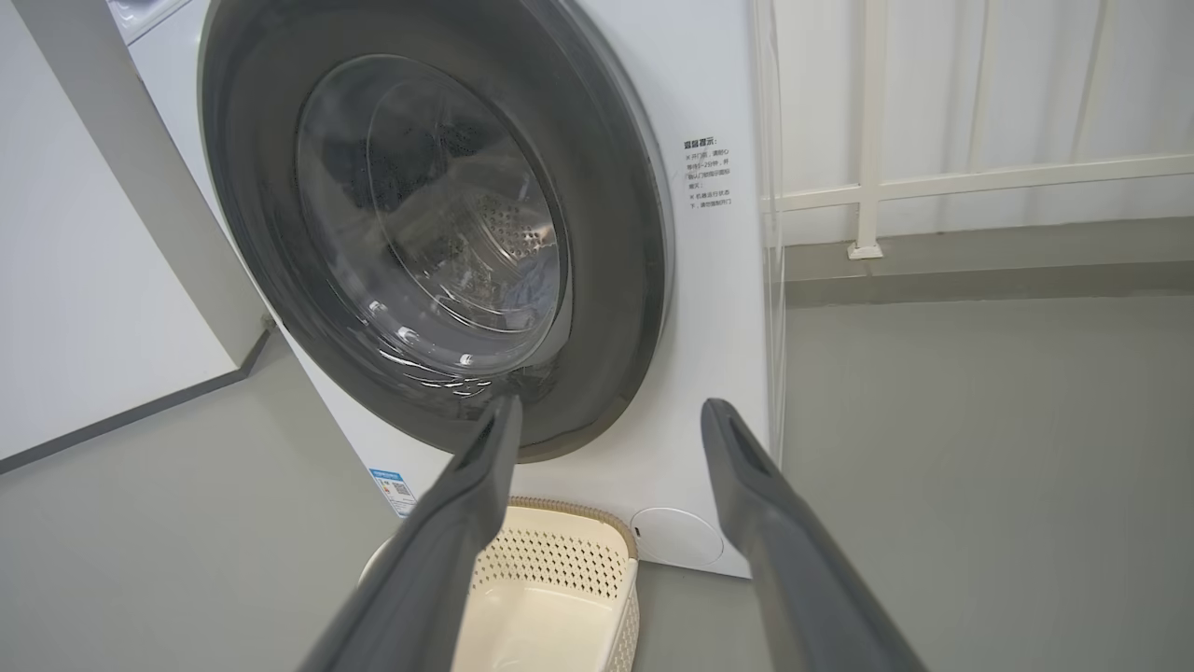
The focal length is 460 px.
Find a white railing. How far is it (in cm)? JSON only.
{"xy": [860, 194], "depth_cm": 92.8}
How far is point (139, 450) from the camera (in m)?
1.159
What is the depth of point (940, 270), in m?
0.922
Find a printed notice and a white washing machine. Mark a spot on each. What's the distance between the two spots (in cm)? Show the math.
Printed notice: at (706, 157), depth ≈ 29.8 cm
White washing machine: at (582, 199), depth ≈ 30.5 cm
Gap across the image ≈ 8.5 cm
Depth gap = 30.5 − 29.8 = 0.7 cm
Distance = √(gap across the image² + depth gap²) = √(8.5² + 0.7²) = 8.5 cm
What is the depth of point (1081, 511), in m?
0.490
